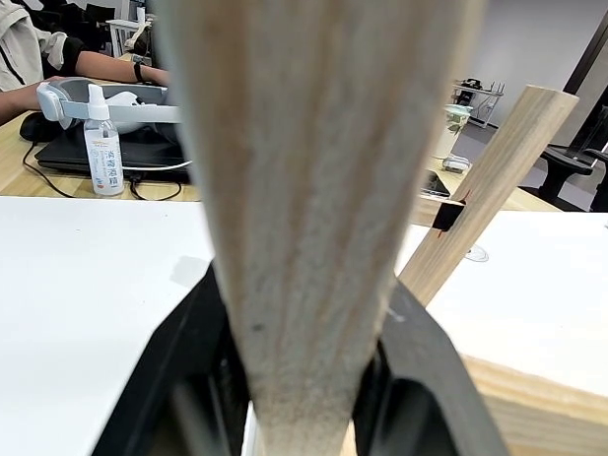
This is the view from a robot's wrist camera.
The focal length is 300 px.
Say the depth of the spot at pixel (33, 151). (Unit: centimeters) 48.9 centimeters
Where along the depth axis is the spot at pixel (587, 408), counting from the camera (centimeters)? 11.4 centimeters
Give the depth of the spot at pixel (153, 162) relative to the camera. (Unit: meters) 0.491 meters
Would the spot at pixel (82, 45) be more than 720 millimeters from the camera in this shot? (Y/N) Y
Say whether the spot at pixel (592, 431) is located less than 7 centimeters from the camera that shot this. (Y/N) N
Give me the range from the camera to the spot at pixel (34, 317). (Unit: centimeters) 23.6 centimeters
